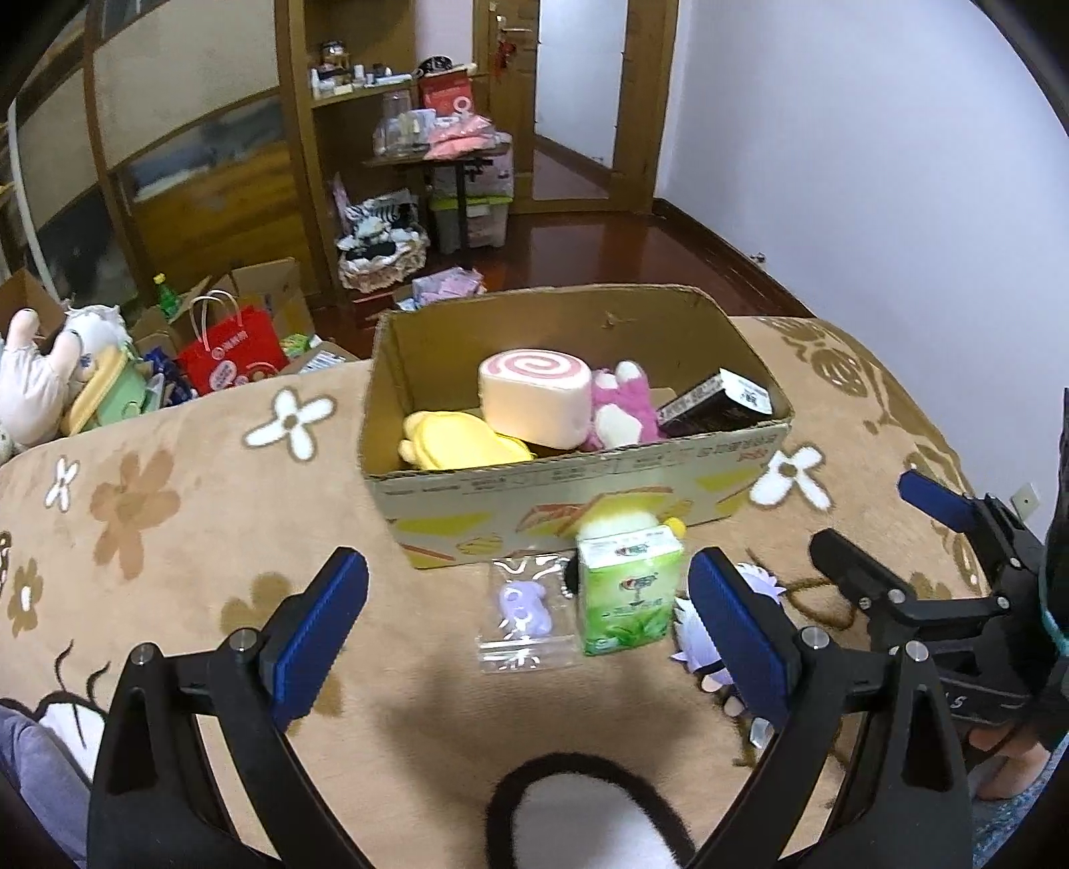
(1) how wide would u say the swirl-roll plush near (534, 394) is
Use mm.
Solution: Roughly 79 mm.
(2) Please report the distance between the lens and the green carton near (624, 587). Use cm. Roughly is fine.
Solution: Maybe 19 cm.
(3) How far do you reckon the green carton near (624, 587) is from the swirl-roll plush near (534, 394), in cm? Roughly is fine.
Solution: About 14 cm apart.
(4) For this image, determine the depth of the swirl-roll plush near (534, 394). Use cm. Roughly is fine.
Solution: 27 cm from the camera.
